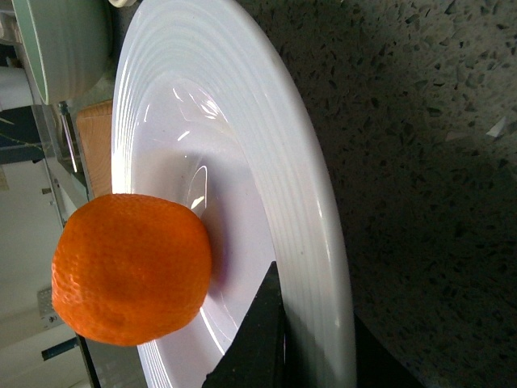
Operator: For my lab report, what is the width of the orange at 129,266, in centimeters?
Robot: About 6.5 cm.
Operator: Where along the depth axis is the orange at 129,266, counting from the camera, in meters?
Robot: About 0.131 m.
